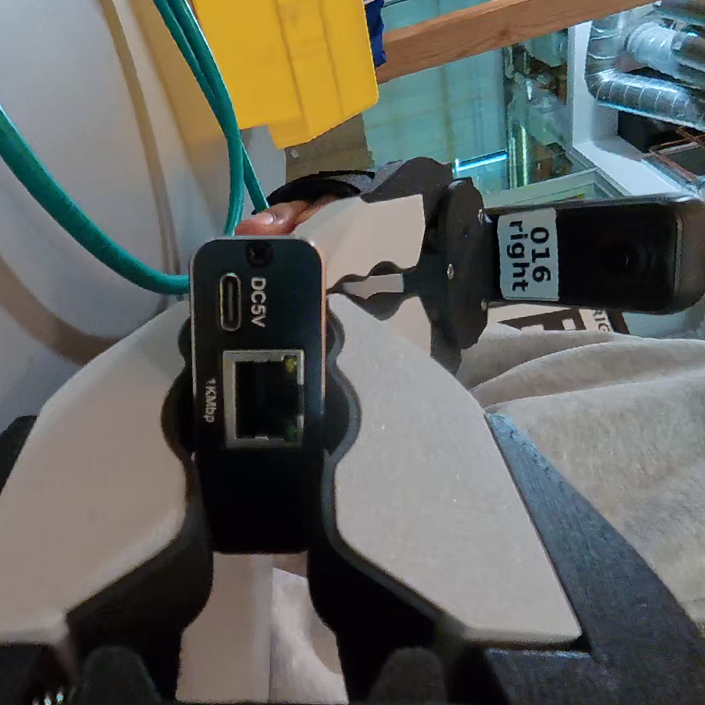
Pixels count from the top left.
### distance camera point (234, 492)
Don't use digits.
nine centimetres

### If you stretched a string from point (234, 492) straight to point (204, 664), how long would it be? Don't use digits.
eleven centimetres

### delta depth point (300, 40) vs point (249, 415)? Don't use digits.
twenty-eight centimetres

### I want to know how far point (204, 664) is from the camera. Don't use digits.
eighteen centimetres

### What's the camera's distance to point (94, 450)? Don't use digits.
eight centimetres

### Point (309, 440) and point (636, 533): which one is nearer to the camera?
point (309, 440)

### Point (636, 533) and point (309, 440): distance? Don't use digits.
thirty-two centimetres

